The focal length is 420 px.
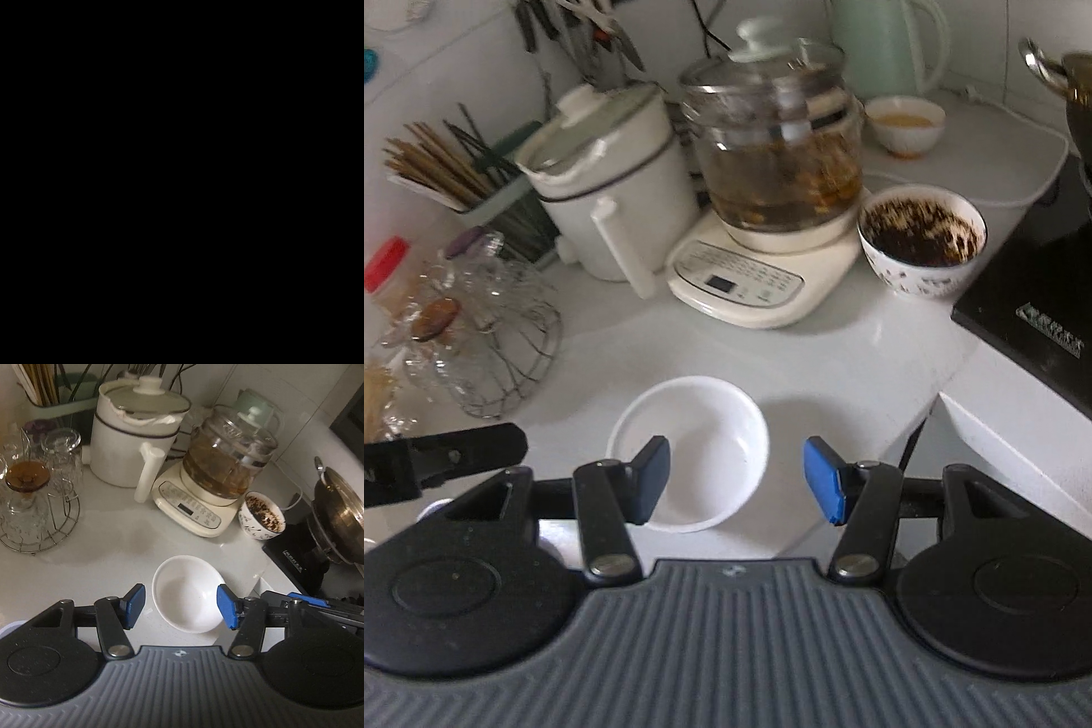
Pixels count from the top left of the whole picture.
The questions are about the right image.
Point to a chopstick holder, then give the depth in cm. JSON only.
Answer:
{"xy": [467, 175], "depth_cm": 41.9}

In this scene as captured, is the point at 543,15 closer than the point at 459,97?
Yes

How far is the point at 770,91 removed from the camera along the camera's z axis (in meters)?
0.26

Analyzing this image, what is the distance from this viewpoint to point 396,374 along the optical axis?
1.684 ft

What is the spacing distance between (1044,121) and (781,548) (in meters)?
0.78

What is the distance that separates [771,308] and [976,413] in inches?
7.63

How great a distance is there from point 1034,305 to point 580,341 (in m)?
0.47

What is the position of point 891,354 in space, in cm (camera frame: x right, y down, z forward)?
(14.0, -0.7, 33.7)

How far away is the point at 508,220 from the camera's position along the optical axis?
1.534ft

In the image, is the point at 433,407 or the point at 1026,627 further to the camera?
the point at 433,407

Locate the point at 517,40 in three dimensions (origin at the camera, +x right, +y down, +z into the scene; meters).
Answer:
(-0.302, -0.449, 0.393)

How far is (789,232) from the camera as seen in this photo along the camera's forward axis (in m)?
0.36

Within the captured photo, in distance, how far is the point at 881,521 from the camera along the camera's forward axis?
2.76 inches

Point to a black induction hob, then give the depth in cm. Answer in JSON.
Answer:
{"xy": [1066, 314], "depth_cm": 29.3}

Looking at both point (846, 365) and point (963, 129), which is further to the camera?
point (963, 129)

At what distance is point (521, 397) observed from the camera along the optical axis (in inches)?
16.06

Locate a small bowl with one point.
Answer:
(905,124)

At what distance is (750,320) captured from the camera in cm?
35.3

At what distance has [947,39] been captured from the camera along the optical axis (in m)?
0.39

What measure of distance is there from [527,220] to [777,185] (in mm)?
352
